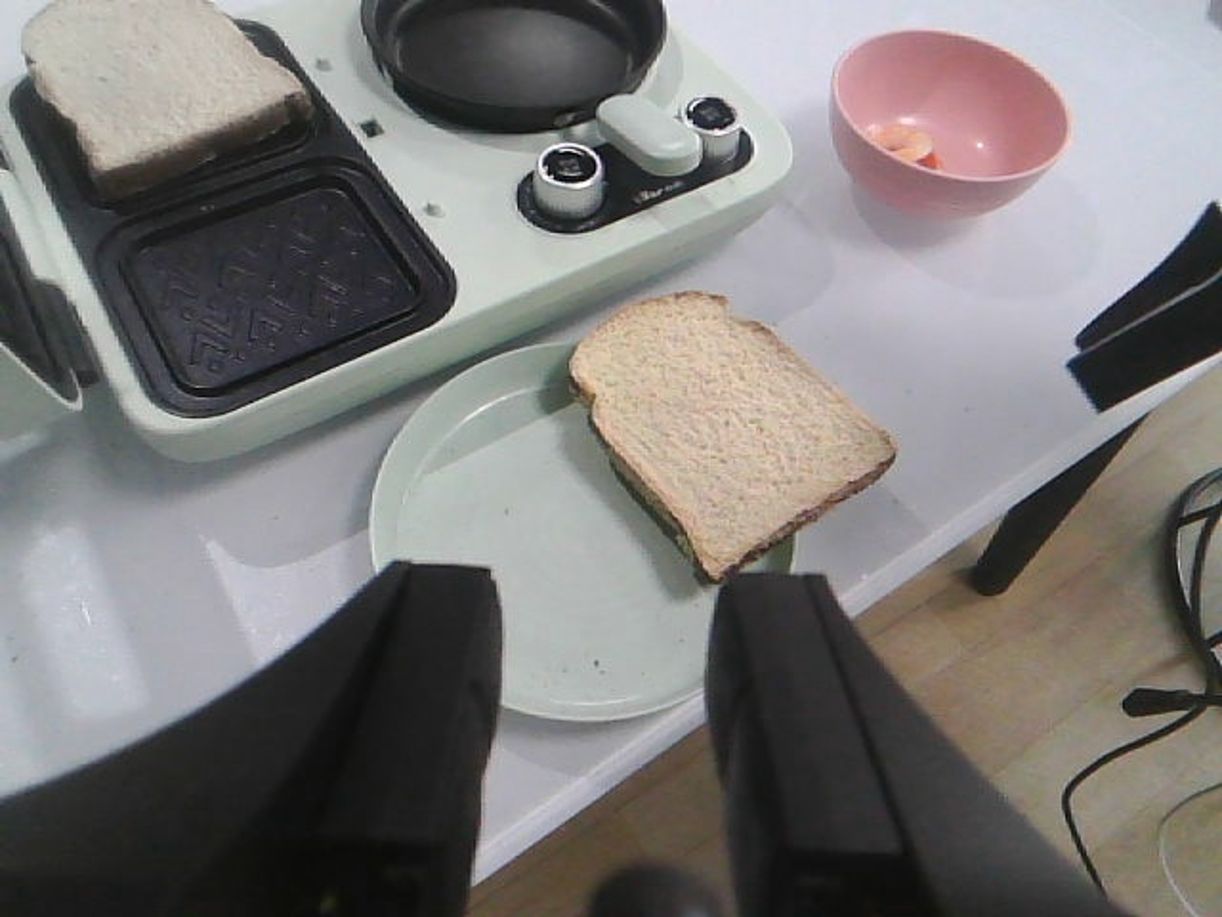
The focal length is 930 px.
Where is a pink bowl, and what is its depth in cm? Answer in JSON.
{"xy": [995, 119], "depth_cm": 57.0}
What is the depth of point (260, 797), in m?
0.07
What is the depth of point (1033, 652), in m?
1.30
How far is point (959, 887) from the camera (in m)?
0.07
